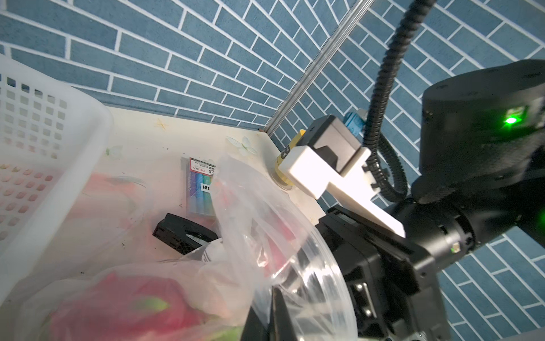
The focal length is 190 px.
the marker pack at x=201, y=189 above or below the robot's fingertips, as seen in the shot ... above
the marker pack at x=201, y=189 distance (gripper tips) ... 0.315 m
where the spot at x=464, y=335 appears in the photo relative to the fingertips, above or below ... below
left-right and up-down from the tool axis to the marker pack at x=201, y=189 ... left 0.130 m, then down 0.094 m
